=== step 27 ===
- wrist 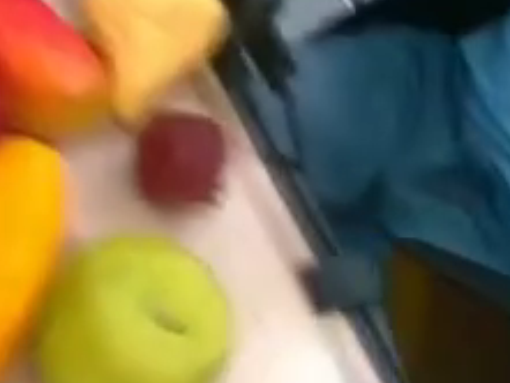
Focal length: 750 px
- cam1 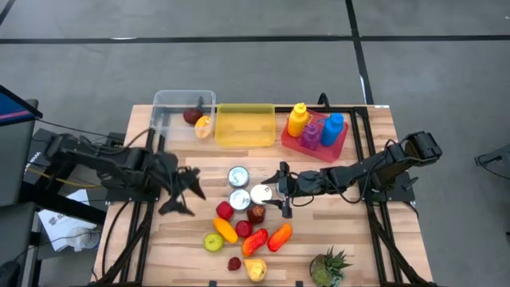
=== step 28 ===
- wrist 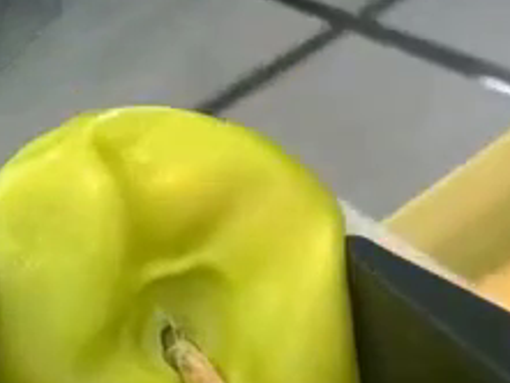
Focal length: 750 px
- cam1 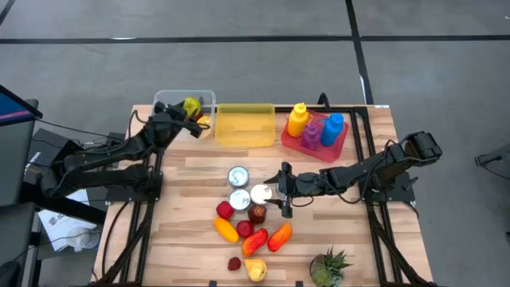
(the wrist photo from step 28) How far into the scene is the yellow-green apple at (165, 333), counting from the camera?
The range from the camera to the yellow-green apple at (165, 333) is 3.8 inches.
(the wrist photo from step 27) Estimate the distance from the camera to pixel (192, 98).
The z-distance from the camera to pixel (192, 98) is 16.6 inches.
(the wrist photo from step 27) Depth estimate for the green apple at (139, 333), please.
The estimated depth of the green apple at (139, 333) from the camera is 10.1 inches.
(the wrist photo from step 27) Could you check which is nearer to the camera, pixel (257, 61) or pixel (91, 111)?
Of pixel (257, 61) and pixel (91, 111), nearest the camera position is pixel (91, 111).
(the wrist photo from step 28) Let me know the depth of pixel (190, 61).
From where the picture was taken, pixel (190, 61) is about 90.6 inches away.
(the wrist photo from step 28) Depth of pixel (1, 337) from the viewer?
The range from the camera to pixel (1, 337) is 3.6 inches.
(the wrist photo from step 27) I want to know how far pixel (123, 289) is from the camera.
The depth at pixel (123, 289) is 10.3 inches.
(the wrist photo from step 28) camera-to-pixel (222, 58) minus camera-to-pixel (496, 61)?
The front-to-back separation from pixel (496, 61) back to pixel (222, 58) is 12.0 inches.
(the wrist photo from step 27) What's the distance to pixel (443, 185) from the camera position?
The z-distance from the camera to pixel (443, 185) is 31.5 inches.
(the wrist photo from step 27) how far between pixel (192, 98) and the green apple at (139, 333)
The segment joining pixel (192, 98) and the green apple at (139, 333) has a length of 7.7 inches.
